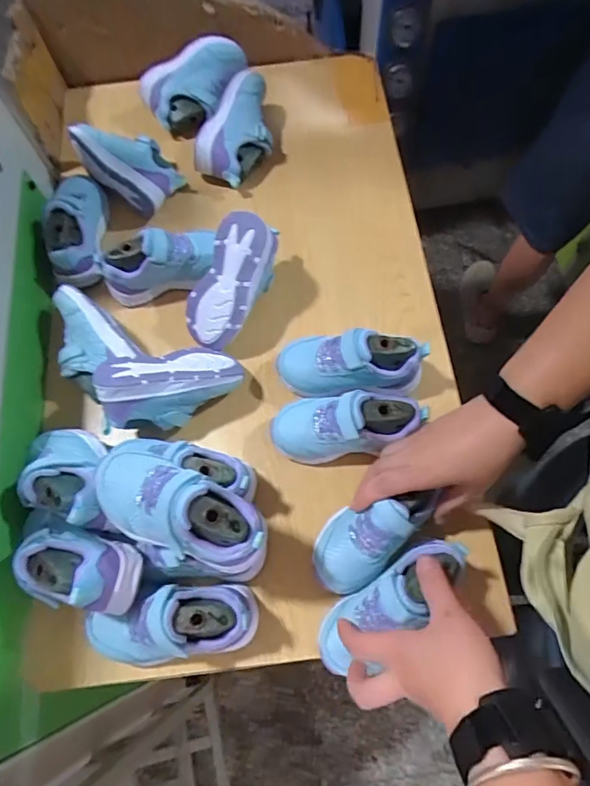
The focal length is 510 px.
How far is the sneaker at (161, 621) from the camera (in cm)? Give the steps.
Opposite edges: (86, 638), (258, 606)
Physical span across the view ≈ 15.7 cm
Apparent span = sqrt((258 - 86)^2 + (638 - 606)^2) = 175 px
Depth = focal length * physical span / apparent span = 510 * 15.7 / 175 = 45.8 cm
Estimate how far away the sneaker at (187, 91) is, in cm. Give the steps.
Opposite edges: (155, 117), (239, 45)
Physical span across the view ≈ 15.2 cm
Apparent span = sqrt((239 - 155)^2 + (117 - 45)^2) = 111 px
Depth = focal length * physical span / apparent span = 510 * 15.2 / 111 = 69.8 cm
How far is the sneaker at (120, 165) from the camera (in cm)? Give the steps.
Opposite edges: (70, 125), (156, 211)
Physical span across the view ≈ 15.5 cm
Apparent span = sqrt((156 - 70)^2 + (211 - 125)^2) = 122 px
Depth = focal length * physical span / apparent span = 510 * 15.5 / 122 = 64.8 cm
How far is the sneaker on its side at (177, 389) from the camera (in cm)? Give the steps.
Opposite edges: (94, 396), (244, 376)
Physical span across the view ≈ 16.3 cm
Apparent span = sqrt((244 - 94)^2 + (396 - 376)^2) = 151 px
Depth = focal length * physical span / apparent span = 510 * 16.3 / 151 = 55.1 cm
